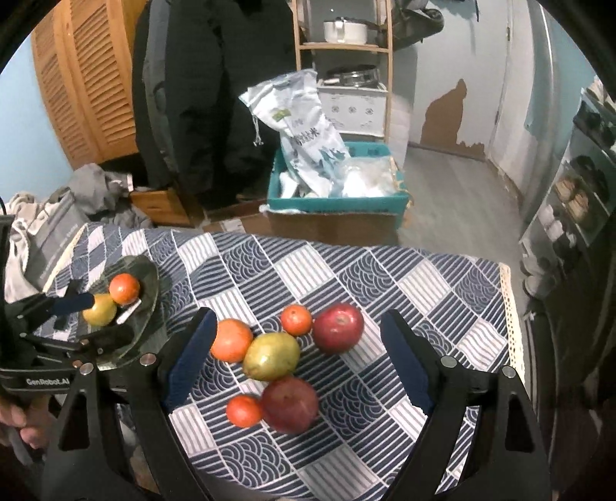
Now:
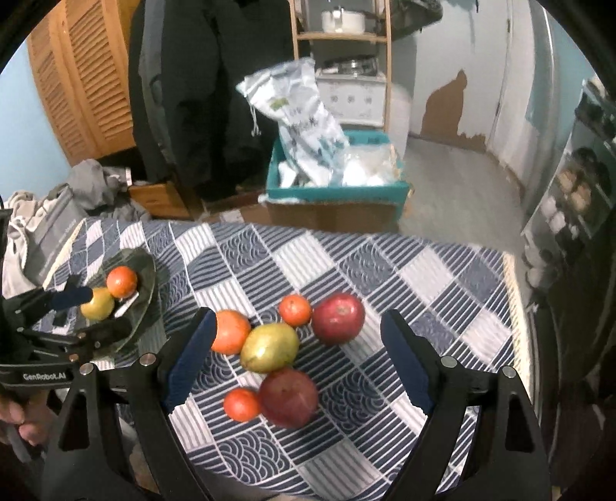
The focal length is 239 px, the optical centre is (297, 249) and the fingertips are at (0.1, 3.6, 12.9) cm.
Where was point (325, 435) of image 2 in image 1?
[325, 440]
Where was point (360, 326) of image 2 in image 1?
[359, 336]
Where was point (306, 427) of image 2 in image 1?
[307, 432]
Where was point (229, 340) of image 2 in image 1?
[231, 349]
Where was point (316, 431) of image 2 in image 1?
[316, 436]
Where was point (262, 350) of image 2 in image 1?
[264, 358]
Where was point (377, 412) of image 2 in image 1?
[375, 419]
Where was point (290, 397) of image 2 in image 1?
[292, 404]
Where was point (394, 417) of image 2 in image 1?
[391, 423]
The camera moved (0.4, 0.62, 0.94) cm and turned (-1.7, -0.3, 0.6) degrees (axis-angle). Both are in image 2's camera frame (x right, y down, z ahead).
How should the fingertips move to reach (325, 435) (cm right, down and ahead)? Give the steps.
In image 1: (325, 440)
Lens distortion: too large to triangulate
Estimated depth ≈ 22.5 cm
Right of the camera ≈ 3.4 cm
Down from the camera ≈ 22.8 cm
From the fingertips = (right, down, depth) - fingertips = (3.4, 22.8, 22.5) - (0.1, 3.6, 12.9) = (3.3, 19.2, 9.6) cm
Is that point where the fingertips would close? no
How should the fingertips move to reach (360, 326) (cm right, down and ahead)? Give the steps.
In image 1: (359, 336)
Lens distortion: small
Without the rotation = (359, 336) rotated by (1.7, 0.3, -0.6) degrees = (361, 328)
Parallax in y = 328 - 326 = 2 px, too small to triangulate
Estimated depth ≈ 28.4 cm
Right of the camera ≈ 7.9 cm
Down from the camera ≈ 9.8 cm
From the fingertips = (right, down, depth) - fingertips = (7.9, 9.8, 28.4) - (0.1, 3.6, 12.9) = (7.8, 6.2, 15.5) cm
Is that point where the fingertips would close? no
